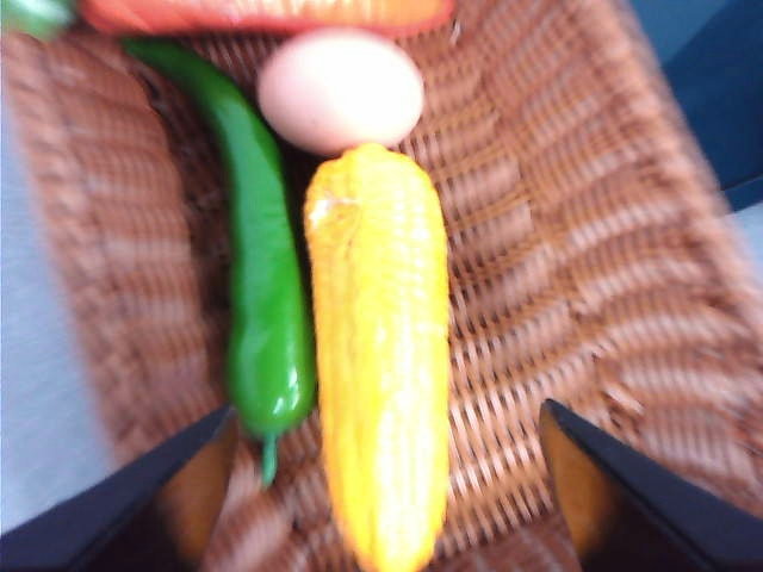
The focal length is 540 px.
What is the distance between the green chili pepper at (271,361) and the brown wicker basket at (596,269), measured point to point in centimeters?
13.0
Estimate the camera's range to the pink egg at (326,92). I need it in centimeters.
19.9
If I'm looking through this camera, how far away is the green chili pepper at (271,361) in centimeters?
18.2
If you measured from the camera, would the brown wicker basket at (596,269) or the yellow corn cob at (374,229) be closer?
yellow corn cob
